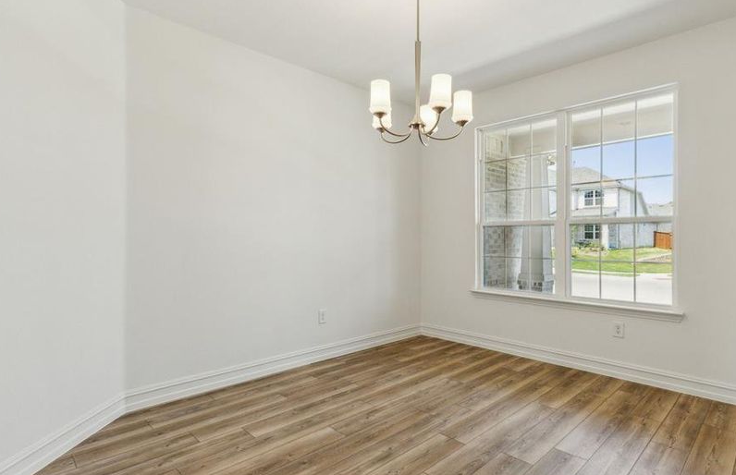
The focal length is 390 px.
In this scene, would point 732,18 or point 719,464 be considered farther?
point 732,18

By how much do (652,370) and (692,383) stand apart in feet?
0.84

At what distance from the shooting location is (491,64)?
3521 mm

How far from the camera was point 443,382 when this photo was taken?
3.15m

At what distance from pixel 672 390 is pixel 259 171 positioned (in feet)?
12.2

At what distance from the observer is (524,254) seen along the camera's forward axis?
398 centimetres

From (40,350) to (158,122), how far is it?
1.61 m

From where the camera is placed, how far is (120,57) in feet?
8.93

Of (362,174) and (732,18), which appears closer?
(732,18)

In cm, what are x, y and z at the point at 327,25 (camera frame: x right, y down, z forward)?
(-29, -158, 295)

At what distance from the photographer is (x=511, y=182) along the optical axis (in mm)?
4071

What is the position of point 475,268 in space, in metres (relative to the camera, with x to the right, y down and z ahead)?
(1.19, 0.34, 4.23)

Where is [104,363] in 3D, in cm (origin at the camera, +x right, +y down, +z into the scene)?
(-165, 79, 253)

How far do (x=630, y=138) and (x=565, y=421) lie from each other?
2389 millimetres

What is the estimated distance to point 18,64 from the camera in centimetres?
199

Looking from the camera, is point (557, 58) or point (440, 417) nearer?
point (440, 417)

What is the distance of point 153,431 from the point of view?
243 cm

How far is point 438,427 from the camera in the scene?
238 centimetres

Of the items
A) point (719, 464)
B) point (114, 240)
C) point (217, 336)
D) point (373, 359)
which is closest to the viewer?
point (719, 464)

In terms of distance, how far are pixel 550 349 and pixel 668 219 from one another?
1.50 m

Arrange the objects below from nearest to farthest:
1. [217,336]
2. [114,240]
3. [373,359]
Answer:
[114,240], [217,336], [373,359]

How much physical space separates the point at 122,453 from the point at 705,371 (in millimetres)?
3880

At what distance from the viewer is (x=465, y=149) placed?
14.2ft
